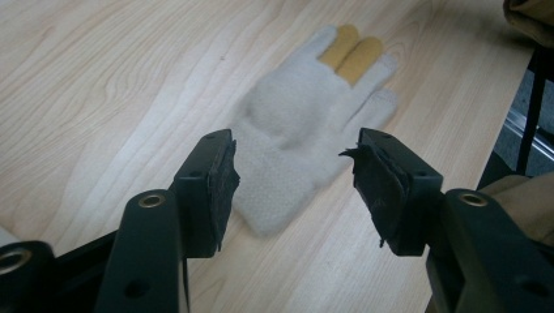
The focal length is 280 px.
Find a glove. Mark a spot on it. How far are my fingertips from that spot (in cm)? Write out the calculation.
Where the fingertips would meet: pixel (302, 172), depth ≈ 11.2 cm
Glove: pixel (320, 98), depth ≈ 21.4 cm
Ahead = object depth − fingertip depth = 21.4 − 11.2 = 10.2 cm
Right of the fingertips ≈ 2.3 cm
Down from the fingertips ≈ -5.0 cm
Distance = √(ahead² + right² + down²) = √(10.2² + 2.3² + (-5.0)²) = 11.6 cm
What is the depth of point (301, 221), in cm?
19.8
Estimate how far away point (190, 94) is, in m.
0.221
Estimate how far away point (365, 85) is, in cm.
23.3
